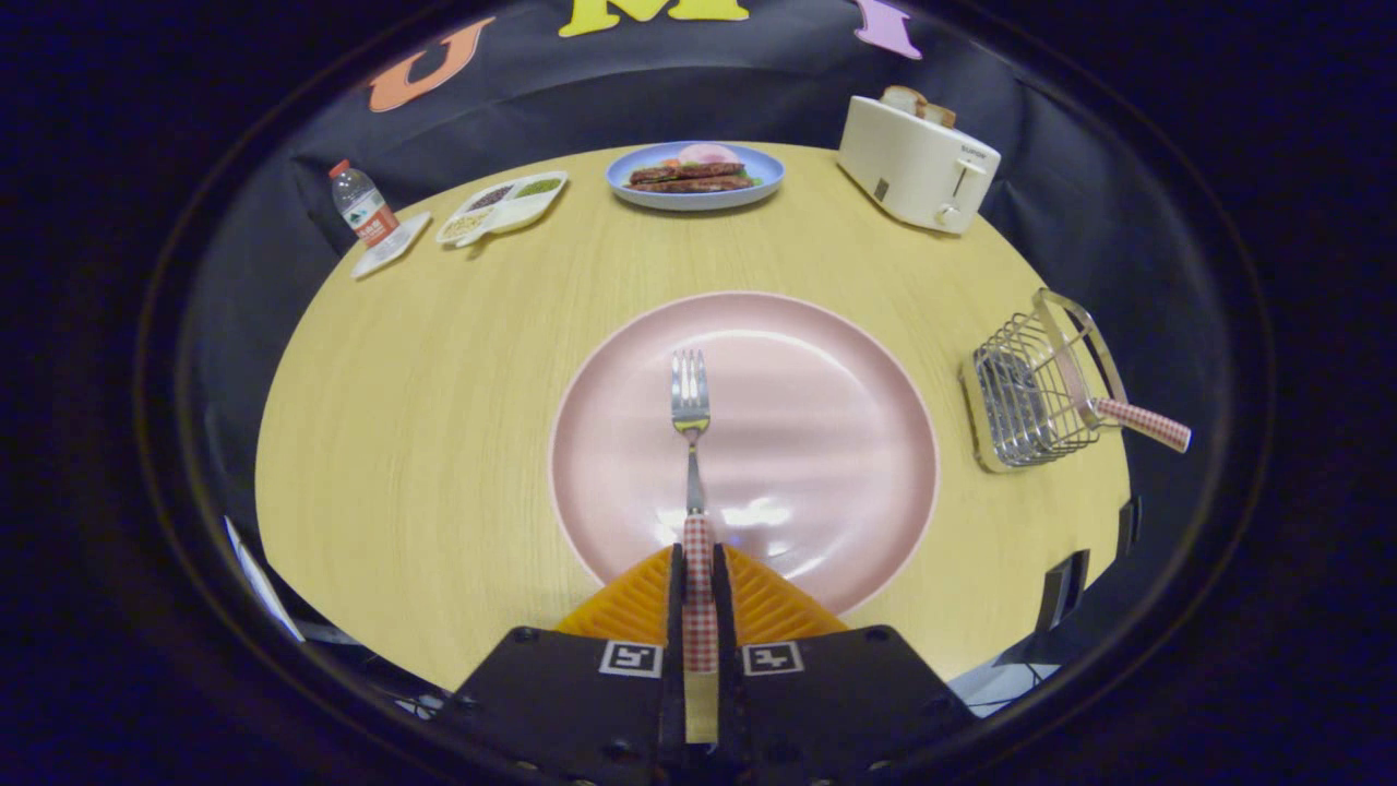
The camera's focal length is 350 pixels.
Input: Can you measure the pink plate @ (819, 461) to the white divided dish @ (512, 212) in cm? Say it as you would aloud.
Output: forty-one centimetres
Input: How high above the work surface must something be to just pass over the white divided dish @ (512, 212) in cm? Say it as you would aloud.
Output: two centimetres
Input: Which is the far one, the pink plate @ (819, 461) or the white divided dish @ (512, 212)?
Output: the white divided dish
